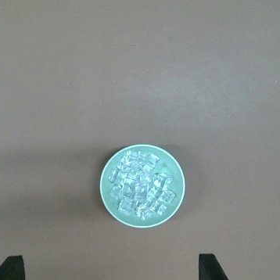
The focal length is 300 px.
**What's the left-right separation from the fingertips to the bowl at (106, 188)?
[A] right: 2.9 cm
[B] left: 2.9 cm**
[B]

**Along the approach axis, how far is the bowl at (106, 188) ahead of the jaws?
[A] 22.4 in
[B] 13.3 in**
[B]

